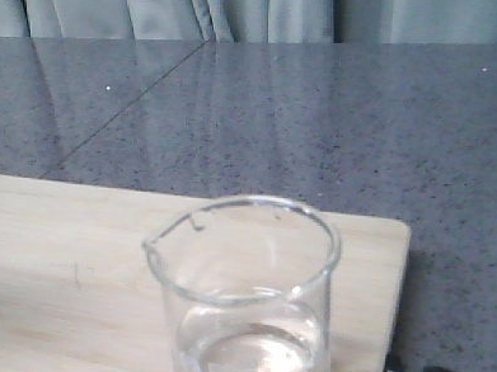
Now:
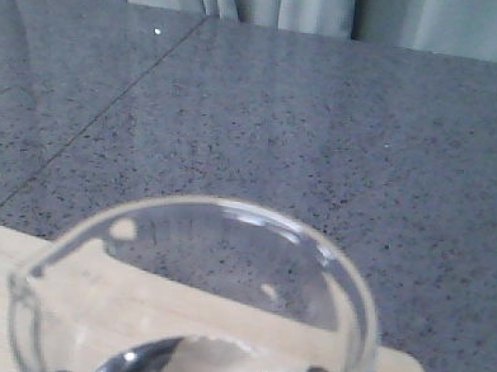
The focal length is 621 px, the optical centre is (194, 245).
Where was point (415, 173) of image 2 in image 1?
[398, 122]
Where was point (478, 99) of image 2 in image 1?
[451, 69]
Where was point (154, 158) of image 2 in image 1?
[168, 135]
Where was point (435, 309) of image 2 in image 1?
[422, 205]
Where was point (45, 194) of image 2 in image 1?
[76, 168]
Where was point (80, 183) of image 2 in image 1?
[105, 157]
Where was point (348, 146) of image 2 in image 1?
[338, 111]
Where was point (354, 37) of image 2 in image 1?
[336, 40]
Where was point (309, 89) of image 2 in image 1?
[300, 78]
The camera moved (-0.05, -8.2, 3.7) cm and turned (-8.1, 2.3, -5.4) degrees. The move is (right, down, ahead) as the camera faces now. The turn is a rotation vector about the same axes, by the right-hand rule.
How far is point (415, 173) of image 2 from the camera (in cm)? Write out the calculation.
Match in image 1: (398, 122)
Lens distortion: small
Corrected for the turn = (398, 122) rotated by (8.1, -2.3, 5.4) degrees = (393, 49)
Parallax in y = 49 − 173 = -124 px
Pixels from centre = 49 − 245 = -196 px
Depth = (focal length × move down − pixels from centre × move ahead) ÷ parallax = (621 × (-8.2) − (-196) × 3.7) ÷ (-124) = (-5092.2 − (-725.2)) ÷ (-124) = -4367 ÷ (-124) = 35.2 cm
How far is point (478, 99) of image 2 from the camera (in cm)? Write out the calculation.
Match in image 1: (451, 69)
Lens distortion: small
Corrected for the turn = (451, 69) rotated by (8.1, -2.3, 5.4) degrees = (454, -1)
Parallax in y = -1 − 99 = -100 px
Pixels from centre = -1 − 245 = -246 px
Depth = (focal length × move down − pixels from centre × move ahead) ÷ parallax = (621 × (-8.2) − (-246) × 3.7) ÷ (-100) = (-5092.2 − (-910.2)) ÷ (-100) = -4182 ÷ (-100) = 41.8 cm
